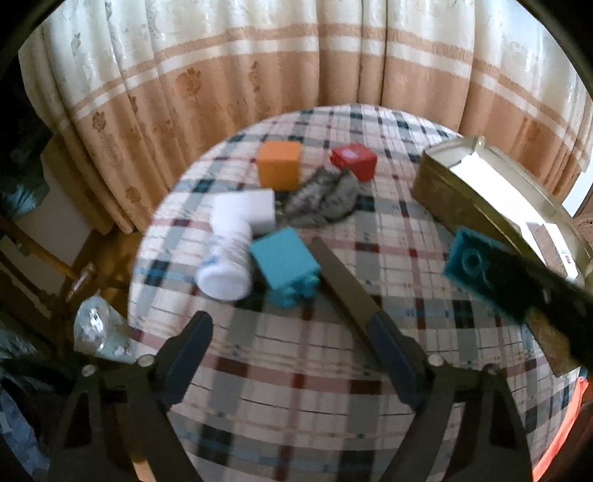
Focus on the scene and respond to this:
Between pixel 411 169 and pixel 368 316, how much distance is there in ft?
0.702

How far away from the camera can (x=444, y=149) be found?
201 millimetres

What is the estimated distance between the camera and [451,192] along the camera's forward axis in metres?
0.162

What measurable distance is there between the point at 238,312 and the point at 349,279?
7.7 cm

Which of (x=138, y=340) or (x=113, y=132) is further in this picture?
(x=113, y=132)

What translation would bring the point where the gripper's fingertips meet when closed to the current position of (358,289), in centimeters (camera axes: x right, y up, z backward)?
(4.2, 1.3, -0.2)

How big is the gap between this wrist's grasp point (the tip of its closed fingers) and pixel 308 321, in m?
0.022

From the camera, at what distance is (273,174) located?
206 mm

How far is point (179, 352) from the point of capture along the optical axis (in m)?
0.073

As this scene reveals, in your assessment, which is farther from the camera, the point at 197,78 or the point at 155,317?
the point at 197,78

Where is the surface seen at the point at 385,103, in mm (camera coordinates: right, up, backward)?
(199, 313, -367)

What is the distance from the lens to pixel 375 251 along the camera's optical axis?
6.91 inches

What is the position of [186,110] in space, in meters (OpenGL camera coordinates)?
(-0.262, 0.365, -0.449)

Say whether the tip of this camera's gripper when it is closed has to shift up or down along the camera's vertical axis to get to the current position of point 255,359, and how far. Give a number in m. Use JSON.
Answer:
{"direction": "down", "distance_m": 0.030}

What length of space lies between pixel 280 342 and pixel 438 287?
12.9 cm

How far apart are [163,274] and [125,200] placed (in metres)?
0.848

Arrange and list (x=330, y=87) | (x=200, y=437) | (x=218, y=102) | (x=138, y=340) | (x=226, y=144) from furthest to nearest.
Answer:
(x=218, y=102), (x=330, y=87), (x=226, y=144), (x=138, y=340), (x=200, y=437)

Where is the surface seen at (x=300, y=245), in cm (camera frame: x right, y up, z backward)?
(0.6, 0.5, -14.5)

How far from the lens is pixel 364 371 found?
0.122 m

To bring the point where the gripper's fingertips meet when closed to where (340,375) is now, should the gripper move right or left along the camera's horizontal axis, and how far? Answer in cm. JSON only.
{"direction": "right", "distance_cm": 3.1}

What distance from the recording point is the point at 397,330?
0.086 meters

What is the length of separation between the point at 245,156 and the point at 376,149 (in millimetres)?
174

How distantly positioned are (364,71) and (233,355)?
0.509m

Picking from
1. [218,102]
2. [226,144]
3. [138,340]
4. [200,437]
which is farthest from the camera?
[218,102]

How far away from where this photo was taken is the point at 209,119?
1.676 feet

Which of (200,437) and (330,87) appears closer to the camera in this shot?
(200,437)

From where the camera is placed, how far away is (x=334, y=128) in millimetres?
296
